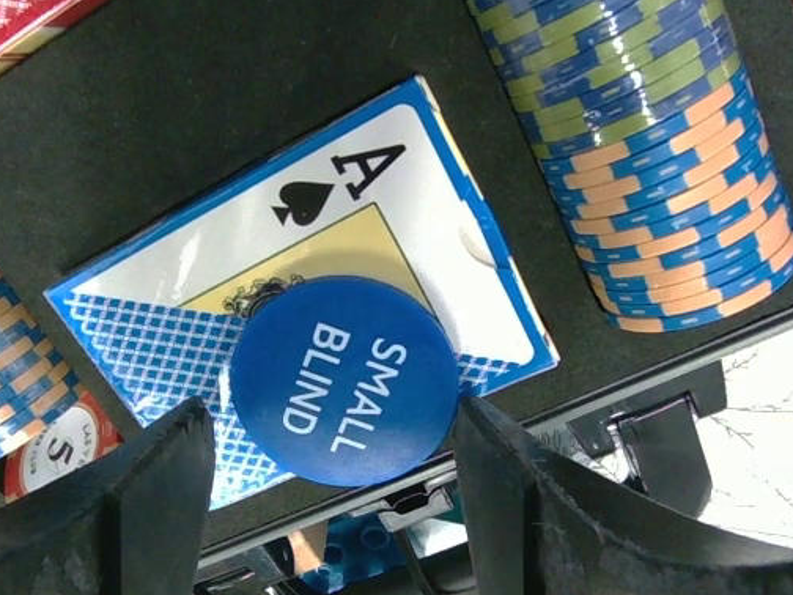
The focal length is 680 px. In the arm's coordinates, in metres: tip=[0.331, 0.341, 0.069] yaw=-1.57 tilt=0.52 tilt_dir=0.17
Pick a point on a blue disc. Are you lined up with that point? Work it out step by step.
Blue disc: pixel (343, 380)
Spot straight below the gripper: (333, 412)
Gap right in the picture ≈ 0.004 m
Gap up in the picture ≈ 0.012 m
Picture right, in the arm's axes = (cos(yaw), sin(yaw)) = (cos(-1.57), sin(-1.57)) = (0.001, -1.000)
Picture up, in the arm's axes = (-sin(yaw), cos(yaw)) = (1.000, 0.001)
Move = gap right × picture right + gap up × picture up = 0.004 × (0.001, -1.000) + 0.012 × (1.000, 0.001) = (0.012, -0.004) m
New position = tip + move = (0.331, 0.341) + (0.012, -0.004) = (0.343, 0.337) m
Length of the move = √(0.012² + (-0.004)²) = 0.013 m
Lined up (within 0.02 m)? 0.013 < 0.02, so yes
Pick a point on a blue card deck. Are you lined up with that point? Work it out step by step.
Blue card deck: pixel (372, 203)
Spot straight below the gripper: (333, 412)
Gap right in the picture ≈ 0.008 m
Gap up in the picture ≈ 0.046 m
Picture right, in the arm's axes = (cos(yaw), sin(yaw)) = (cos(-1.57), sin(-1.57)) = (0.001, -1.000)
Picture up, in the arm's axes = (-sin(yaw), cos(yaw)) = (1.000, 0.001)
Move = gap right × picture right + gap up × picture up = 0.008 × (0.001, -1.000) + 0.046 × (1.000, 0.001) = (0.046, -0.008) m
New position = tip + move = (0.331, 0.341) + (0.046, -0.008) = (0.377, 0.333) m
Length of the move = √(0.046² + (-0.008)²) = 0.047 m
Lined up (within 0.02 m)? 0.047 ≥ 0.02, so no
